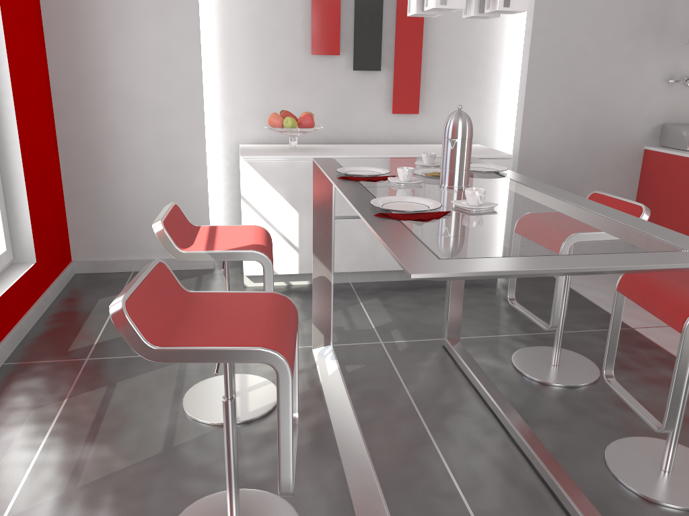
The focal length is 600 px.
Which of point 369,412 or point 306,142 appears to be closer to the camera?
point 369,412

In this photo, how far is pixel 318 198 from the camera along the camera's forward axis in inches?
112

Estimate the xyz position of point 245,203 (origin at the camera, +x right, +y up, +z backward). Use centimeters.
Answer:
(-63, 34, -378)

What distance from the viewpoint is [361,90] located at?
14.3 feet

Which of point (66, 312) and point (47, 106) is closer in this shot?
point (66, 312)

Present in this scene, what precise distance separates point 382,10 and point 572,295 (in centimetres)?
235

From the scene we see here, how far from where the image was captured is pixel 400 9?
418cm

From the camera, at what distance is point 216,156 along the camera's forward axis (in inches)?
170

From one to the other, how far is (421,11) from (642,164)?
3.42 meters

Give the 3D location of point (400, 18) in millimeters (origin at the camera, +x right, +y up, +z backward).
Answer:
(391, 1688, -4200)

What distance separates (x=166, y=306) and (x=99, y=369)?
1.47 meters

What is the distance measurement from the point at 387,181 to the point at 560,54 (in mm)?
2786

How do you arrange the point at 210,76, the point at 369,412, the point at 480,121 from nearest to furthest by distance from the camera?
the point at 369,412
the point at 210,76
the point at 480,121

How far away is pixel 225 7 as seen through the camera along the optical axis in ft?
13.3

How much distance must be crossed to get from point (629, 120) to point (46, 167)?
414cm

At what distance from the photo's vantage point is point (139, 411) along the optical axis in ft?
8.27

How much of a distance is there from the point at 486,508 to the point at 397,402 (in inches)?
27.9

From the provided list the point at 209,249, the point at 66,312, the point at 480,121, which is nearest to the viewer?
the point at 209,249

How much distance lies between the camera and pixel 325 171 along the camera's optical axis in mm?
2419

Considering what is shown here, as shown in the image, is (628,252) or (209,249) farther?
(209,249)

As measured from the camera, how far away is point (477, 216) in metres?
1.71

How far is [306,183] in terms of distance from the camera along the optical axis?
3.81 metres

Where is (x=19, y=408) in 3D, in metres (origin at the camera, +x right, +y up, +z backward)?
(-1.38, -0.64, -2.53)
